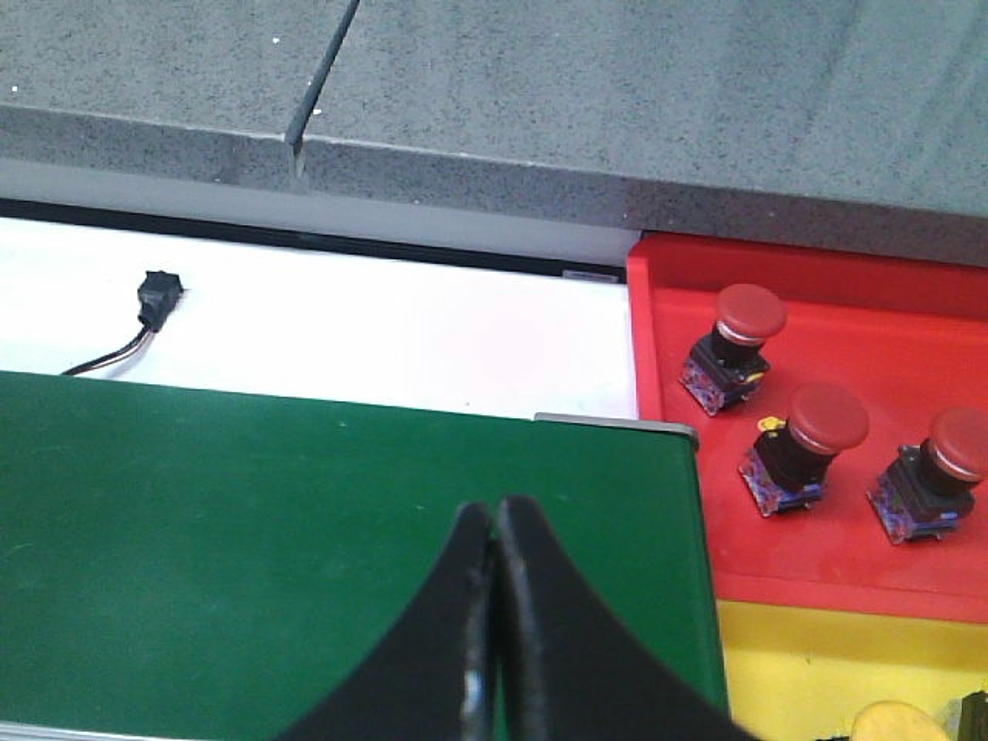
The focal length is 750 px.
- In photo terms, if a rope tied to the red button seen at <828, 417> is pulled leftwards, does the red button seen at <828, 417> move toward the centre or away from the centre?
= toward the centre
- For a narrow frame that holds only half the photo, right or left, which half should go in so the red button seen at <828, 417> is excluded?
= left
